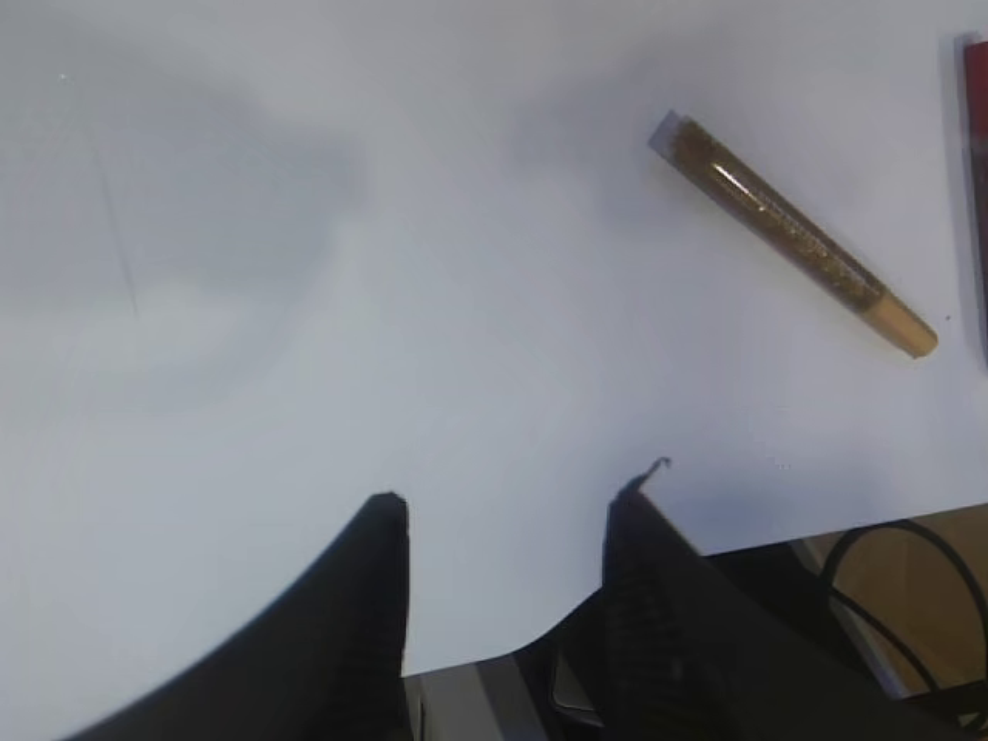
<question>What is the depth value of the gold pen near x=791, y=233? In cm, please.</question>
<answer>27 cm</answer>
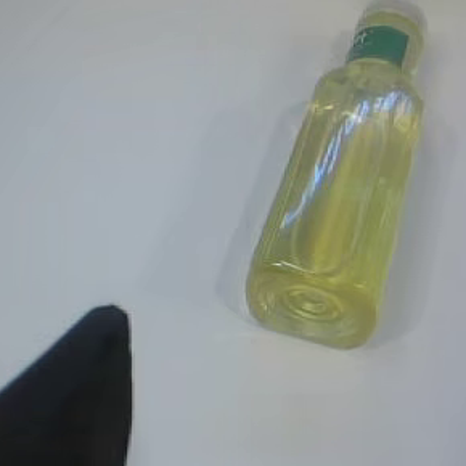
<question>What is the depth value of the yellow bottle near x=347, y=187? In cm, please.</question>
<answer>37 cm</answer>
